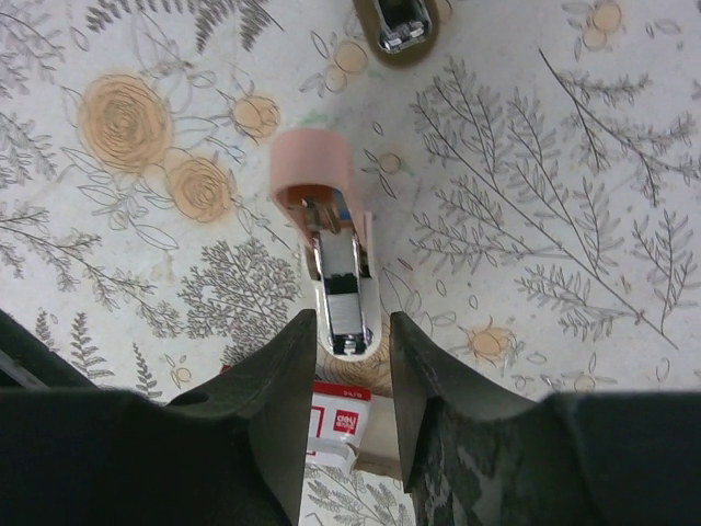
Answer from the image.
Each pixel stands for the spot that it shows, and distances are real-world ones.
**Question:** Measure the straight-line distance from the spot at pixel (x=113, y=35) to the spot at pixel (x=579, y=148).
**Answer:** roughly 19.1 cm

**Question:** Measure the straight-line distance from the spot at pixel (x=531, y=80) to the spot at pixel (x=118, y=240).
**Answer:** roughly 18.6 cm

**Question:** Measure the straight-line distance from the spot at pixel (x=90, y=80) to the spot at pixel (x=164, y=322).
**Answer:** roughly 10.8 cm

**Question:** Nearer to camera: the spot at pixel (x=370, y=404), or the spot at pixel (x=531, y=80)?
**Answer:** the spot at pixel (x=531, y=80)

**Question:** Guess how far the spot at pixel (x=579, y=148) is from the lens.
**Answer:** roughly 16.7 cm

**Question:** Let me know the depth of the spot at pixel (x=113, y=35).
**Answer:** roughly 17.0 cm

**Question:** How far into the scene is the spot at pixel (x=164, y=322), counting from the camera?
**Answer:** roughly 20.1 cm

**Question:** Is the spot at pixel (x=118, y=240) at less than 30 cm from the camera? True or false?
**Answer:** true

